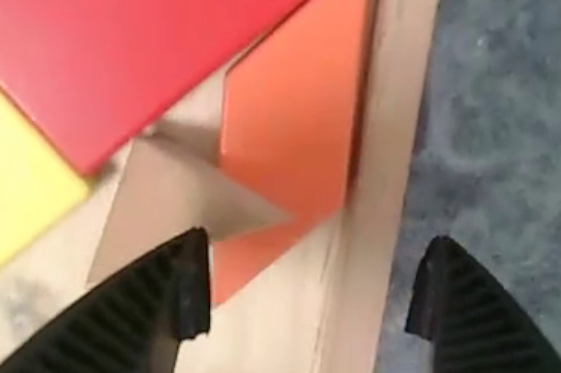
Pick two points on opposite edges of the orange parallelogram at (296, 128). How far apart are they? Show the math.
Real size ≈ 2.8 cm
Opposite edges: (223, 120), (356, 135)
Apparent size = √((356 − 223)² + (135 − 120)²) = 134 px
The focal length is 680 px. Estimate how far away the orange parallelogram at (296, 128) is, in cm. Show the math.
Depth = focal length × real size / apparent size = 680 × 2.8 / 134 = 14.2 cm
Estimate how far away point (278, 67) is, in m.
0.138
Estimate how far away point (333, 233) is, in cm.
15.1
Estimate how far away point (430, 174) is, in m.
0.153
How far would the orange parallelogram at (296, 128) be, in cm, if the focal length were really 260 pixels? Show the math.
Depth = focal length × real size / apparent size = 260 × 2.8 / 134 = 5.4 cm
